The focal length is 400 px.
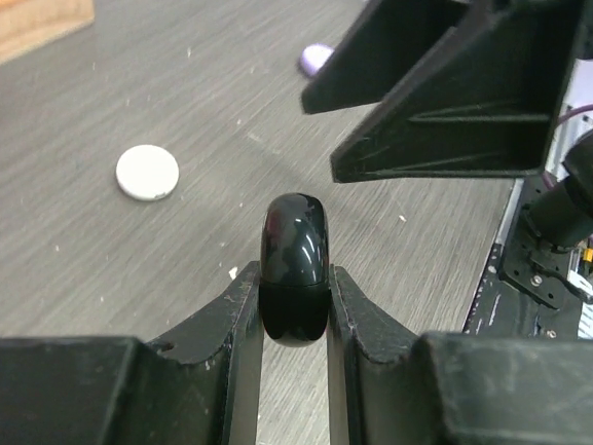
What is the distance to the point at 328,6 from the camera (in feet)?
1.96

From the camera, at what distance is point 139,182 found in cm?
32.6

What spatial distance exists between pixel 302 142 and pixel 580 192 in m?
0.28

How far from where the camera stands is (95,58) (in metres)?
0.41

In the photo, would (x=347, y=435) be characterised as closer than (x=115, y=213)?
Yes

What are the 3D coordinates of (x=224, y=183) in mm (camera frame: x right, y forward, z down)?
(-66, 370, -36)

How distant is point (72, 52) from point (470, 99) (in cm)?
40.4

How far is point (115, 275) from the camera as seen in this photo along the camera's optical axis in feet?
0.97

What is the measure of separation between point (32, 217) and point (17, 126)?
0.306ft

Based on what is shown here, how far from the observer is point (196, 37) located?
47.0cm

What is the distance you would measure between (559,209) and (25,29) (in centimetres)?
54.7

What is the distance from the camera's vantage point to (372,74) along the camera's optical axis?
0.723ft

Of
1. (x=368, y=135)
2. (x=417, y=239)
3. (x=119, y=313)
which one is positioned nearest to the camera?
(x=368, y=135)

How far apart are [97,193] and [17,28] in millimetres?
181

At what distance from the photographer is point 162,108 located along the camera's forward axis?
397 millimetres

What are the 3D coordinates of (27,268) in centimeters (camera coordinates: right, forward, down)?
(-19.0, 28.2, 3.3)

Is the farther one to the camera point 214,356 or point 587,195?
point 587,195

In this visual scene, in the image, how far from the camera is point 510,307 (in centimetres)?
38.6

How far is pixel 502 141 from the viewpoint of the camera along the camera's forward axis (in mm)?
159

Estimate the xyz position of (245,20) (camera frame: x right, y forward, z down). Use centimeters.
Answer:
(-6.6, 51.6, -26.0)

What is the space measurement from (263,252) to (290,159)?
0.30m

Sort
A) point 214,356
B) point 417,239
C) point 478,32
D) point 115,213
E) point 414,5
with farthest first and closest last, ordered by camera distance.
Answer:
point 417,239 > point 115,213 > point 414,5 > point 478,32 > point 214,356

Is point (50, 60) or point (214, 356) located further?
point (50, 60)
